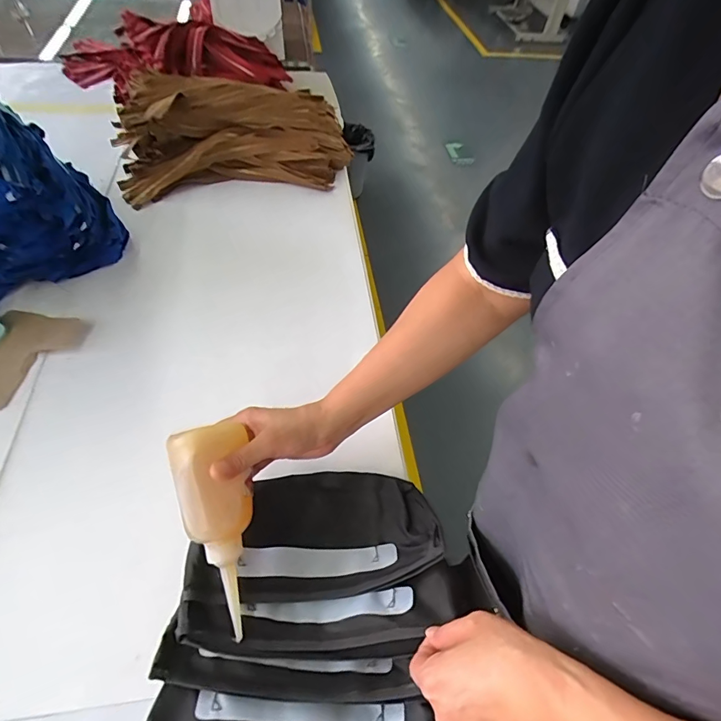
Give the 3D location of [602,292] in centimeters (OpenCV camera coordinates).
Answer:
(10.9, -3.1, 19.3)

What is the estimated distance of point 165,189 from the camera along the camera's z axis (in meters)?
0.792

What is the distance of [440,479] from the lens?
976 millimetres

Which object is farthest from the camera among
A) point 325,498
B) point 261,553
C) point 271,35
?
point 271,35

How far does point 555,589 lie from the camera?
0.277m

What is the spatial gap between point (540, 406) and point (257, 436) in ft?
0.812

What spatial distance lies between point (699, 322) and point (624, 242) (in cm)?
4.9

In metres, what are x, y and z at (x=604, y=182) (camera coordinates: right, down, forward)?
(0.115, -0.084, 0.202)

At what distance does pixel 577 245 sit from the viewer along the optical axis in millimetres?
219

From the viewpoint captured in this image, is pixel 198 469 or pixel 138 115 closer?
pixel 198 469

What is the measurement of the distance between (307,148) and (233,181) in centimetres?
15.9

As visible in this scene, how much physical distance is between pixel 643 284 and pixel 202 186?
0.829 m

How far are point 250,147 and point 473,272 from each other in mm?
636

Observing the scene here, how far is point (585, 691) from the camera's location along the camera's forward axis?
237mm

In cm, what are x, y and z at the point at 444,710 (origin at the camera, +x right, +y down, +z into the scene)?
(5.4, 22.2, 27.2)

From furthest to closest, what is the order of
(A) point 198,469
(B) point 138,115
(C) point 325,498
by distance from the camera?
(B) point 138,115 > (C) point 325,498 > (A) point 198,469

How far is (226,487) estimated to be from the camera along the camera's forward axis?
36.3 centimetres

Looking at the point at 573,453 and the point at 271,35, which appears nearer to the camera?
the point at 573,453

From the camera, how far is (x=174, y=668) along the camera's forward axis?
34.1cm

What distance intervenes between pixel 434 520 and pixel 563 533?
0.622ft

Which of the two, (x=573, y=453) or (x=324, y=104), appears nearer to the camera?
(x=573, y=453)

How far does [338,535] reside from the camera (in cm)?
43.7

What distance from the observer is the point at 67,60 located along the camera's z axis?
1.087m
